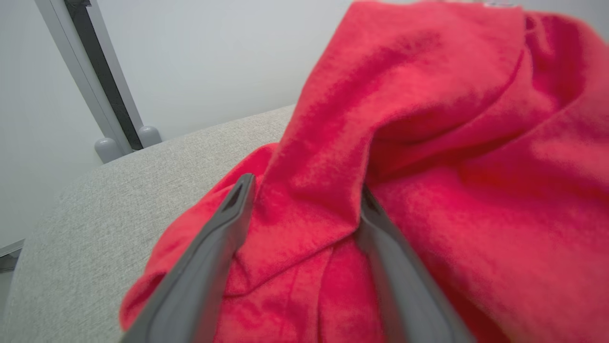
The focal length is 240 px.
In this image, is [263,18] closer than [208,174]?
No

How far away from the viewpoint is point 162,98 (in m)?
0.482

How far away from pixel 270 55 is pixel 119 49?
313 millimetres

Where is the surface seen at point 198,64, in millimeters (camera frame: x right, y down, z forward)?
(-220, -224, 489)

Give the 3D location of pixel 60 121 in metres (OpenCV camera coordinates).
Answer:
(-0.430, -0.086, 0.393)

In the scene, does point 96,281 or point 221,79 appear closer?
point 96,281

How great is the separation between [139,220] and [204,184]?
5.4cm

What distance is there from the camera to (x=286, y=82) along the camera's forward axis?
2.133 feet

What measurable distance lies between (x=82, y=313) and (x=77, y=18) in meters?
0.447

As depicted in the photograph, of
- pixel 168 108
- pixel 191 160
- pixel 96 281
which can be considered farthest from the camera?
pixel 168 108

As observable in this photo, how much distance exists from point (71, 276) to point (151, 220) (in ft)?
0.191

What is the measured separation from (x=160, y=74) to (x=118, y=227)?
15.53 inches

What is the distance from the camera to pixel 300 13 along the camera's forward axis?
0.561 metres

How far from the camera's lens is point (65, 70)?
1.194 feet

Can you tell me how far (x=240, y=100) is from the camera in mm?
596

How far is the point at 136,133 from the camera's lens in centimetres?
48.7

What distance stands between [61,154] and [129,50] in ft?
0.776

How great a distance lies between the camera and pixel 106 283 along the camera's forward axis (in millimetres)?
140

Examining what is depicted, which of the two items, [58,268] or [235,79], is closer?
[58,268]

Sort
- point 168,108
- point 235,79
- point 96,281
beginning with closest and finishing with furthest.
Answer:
point 96,281 < point 168,108 < point 235,79

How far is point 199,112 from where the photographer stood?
1.797 ft

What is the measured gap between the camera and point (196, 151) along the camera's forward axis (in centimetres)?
25.0

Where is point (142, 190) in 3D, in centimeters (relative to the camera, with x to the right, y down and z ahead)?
(-14.1, 1.8, 20.2)
